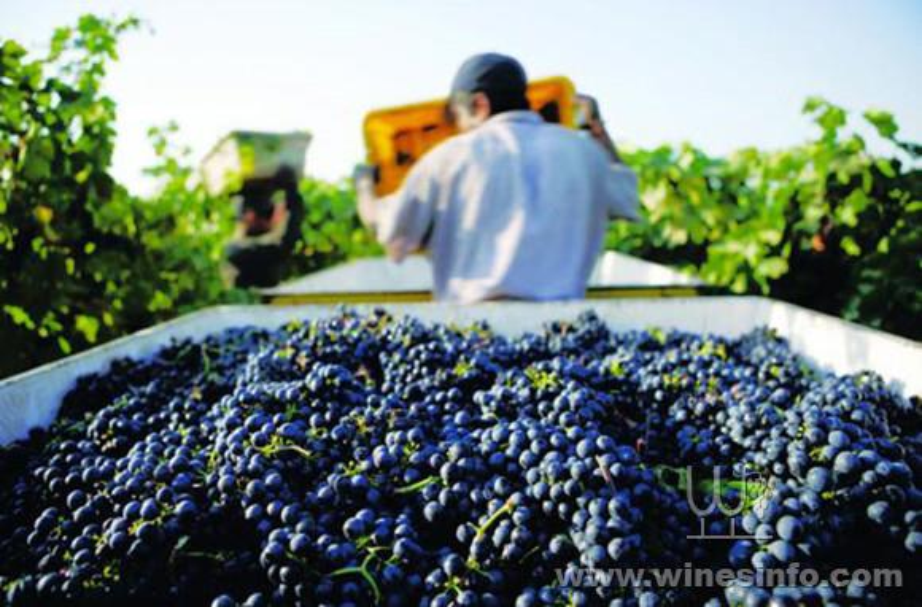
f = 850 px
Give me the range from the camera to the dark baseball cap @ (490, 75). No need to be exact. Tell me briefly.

2.0 m or so.

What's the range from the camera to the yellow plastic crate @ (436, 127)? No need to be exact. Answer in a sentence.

It's 2.2 m away.

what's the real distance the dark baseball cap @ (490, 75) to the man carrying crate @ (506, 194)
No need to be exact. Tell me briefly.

Close to 0.3 m.

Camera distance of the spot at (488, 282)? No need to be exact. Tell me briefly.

About 2.0 m from the camera.

